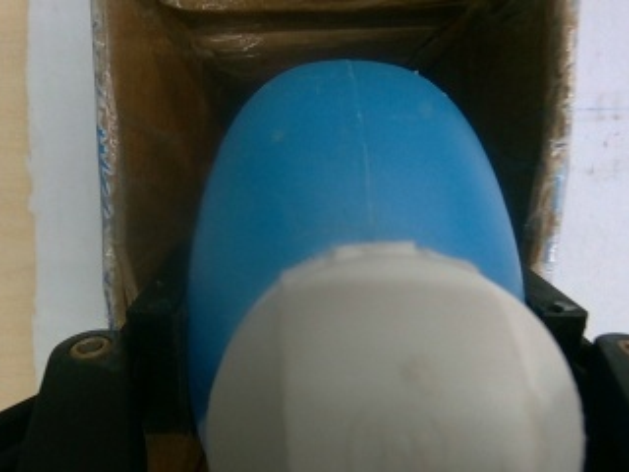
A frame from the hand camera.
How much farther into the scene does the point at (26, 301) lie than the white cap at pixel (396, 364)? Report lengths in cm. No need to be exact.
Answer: Around 22 centimeters
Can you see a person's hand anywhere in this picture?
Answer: No, none is visible.
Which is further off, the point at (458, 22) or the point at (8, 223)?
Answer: The point at (8, 223)
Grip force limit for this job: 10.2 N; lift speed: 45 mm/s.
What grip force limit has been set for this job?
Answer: 10.2 N
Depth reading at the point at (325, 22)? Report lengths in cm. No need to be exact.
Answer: Around 14 centimeters
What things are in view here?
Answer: Blue bottle-like object with a white top, brown open box, black gripper fingers, pale surface
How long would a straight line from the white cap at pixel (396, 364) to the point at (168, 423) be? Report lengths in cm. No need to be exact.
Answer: Around 5 centimeters
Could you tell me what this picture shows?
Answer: A rounded blue object with a whitish cap-like top sits between black gripper fingers, over an open brown box lying on a pale surface.
